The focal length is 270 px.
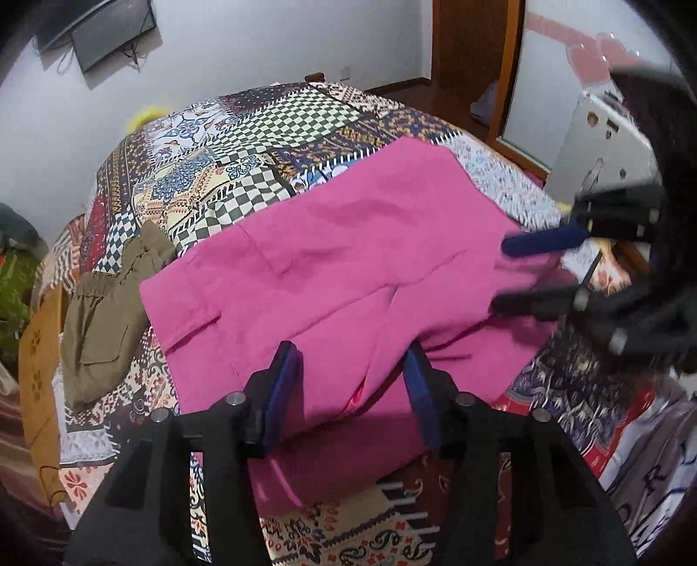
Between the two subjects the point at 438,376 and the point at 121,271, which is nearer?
the point at 438,376

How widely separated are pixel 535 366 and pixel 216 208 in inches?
13.18

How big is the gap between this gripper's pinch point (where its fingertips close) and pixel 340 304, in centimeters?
3.0

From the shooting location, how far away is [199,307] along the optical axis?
0.519 feet

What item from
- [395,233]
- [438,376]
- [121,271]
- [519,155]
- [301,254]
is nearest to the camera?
[438,376]

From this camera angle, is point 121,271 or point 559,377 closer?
point 559,377

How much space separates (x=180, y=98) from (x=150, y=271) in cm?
130.6

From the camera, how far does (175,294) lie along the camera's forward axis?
0.16 metres

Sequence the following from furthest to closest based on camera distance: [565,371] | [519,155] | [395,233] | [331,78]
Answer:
[331,78] > [519,155] > [395,233] > [565,371]

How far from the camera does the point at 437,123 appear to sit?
35.8 cm

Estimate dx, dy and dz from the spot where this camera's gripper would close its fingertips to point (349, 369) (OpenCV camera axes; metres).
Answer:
(0.000, 0.005, -0.015)

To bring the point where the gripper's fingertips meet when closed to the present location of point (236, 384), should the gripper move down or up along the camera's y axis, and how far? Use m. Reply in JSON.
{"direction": "down", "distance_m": 0.020}

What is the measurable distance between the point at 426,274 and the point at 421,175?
13.0cm

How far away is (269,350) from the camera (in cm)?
13.6

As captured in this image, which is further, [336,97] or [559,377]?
[336,97]

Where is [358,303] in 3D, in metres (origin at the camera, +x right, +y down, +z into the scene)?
(0.005, 0.013, 0.146)

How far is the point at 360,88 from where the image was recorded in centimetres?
158.6

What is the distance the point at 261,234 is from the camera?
18.0 centimetres

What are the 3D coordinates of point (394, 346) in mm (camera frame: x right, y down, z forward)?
(20, 29, 115)

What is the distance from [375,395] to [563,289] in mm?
99

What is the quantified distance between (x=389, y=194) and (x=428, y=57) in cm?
232.0

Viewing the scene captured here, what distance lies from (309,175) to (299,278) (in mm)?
176

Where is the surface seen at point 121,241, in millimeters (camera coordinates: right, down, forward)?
(-382, -65, 324)

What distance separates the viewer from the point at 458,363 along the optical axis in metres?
0.12

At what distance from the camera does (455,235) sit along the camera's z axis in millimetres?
197

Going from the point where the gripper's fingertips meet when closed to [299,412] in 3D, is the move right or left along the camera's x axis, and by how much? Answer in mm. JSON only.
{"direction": "left", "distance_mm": 21}

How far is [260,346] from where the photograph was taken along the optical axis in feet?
0.46
